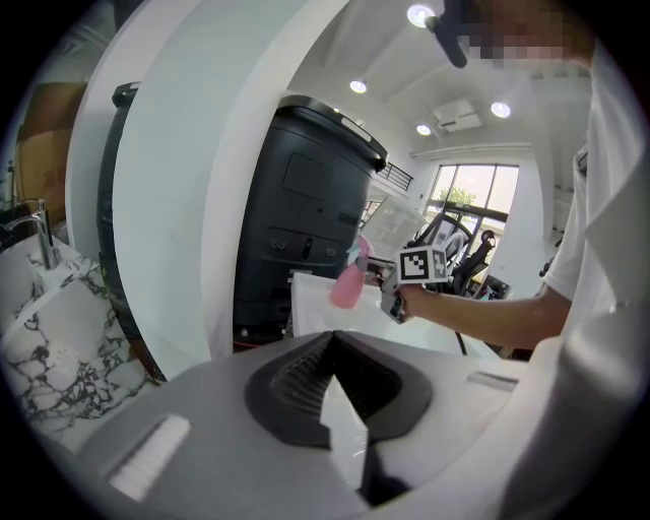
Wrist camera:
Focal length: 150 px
1. So how far away from us is point (248, 305) in this picture (mm)?
566
2. So how far away from us is point (469, 278) in this picture (mm)?
1272
3. So how far away from us is point (341, 205) in this picture (mm)?
582
4. So how far away from us is point (239, 220) in this picture (mm)?
367
